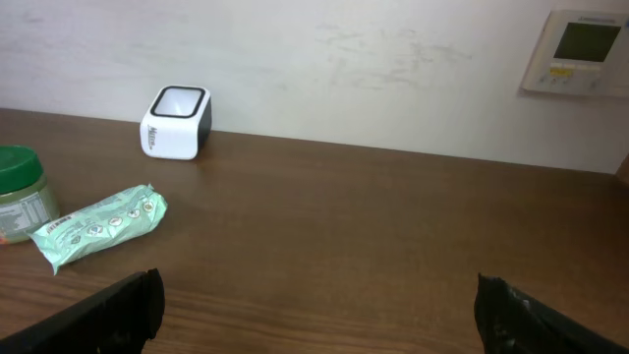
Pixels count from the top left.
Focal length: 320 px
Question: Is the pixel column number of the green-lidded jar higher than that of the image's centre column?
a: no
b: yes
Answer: a

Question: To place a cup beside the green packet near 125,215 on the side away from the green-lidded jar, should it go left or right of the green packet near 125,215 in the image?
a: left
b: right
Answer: b

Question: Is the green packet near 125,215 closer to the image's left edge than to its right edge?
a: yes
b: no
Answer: a

